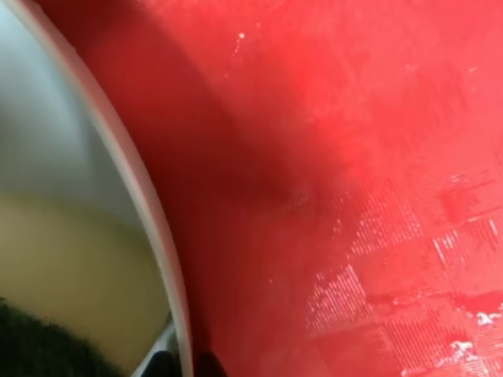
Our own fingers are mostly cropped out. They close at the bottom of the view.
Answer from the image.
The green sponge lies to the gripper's left.
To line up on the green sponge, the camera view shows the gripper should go up.
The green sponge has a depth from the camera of 7.8 centimeters.
